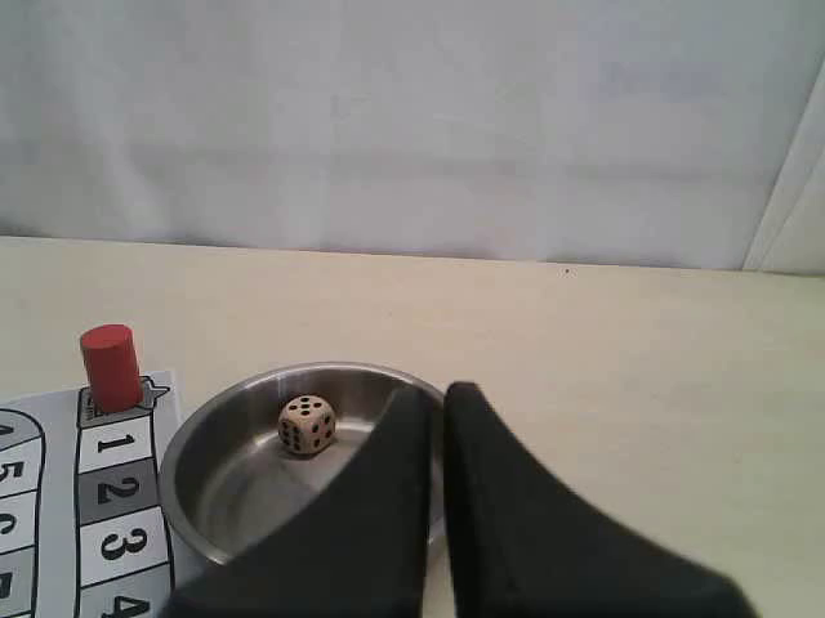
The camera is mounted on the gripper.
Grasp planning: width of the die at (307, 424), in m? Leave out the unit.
0.041

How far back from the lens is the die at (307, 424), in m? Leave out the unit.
0.416

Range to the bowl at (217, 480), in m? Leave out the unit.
0.395

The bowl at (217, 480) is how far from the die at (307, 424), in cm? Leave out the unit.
6.4

